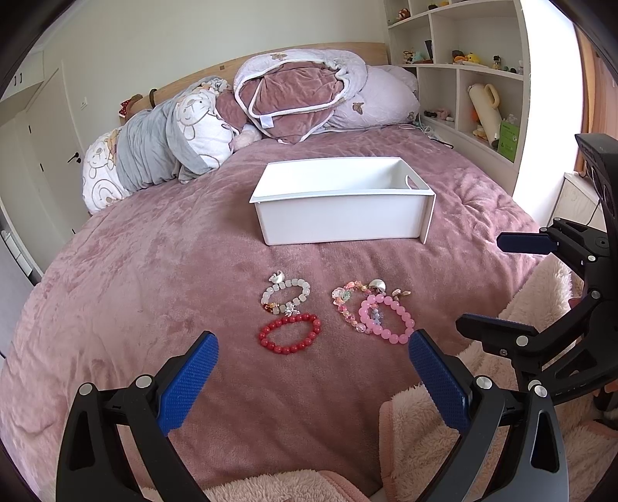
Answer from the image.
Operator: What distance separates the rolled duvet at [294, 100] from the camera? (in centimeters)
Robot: Roughly 79.0 centimeters.
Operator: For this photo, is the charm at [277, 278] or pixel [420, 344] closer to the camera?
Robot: Should be pixel [420, 344].
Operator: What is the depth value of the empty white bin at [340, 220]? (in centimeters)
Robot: I'd say 37.7 centimeters.
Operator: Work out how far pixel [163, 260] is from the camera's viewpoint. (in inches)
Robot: It's roughly 15.3 inches from the lens.
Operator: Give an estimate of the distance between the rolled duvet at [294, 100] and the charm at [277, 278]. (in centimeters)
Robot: I get 81.4 centimeters.
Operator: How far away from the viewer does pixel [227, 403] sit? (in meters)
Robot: About 0.204 meters.
